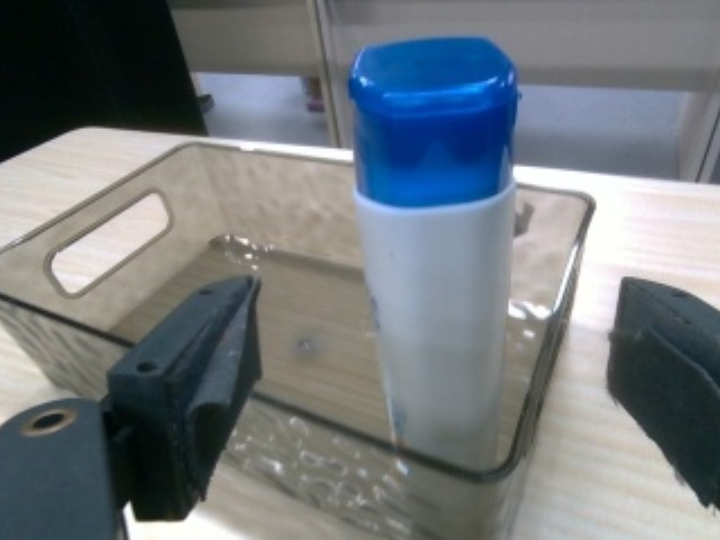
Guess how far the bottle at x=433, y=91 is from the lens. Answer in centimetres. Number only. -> 8.6
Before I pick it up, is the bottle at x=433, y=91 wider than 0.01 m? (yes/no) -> yes
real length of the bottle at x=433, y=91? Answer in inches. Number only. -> 4.2
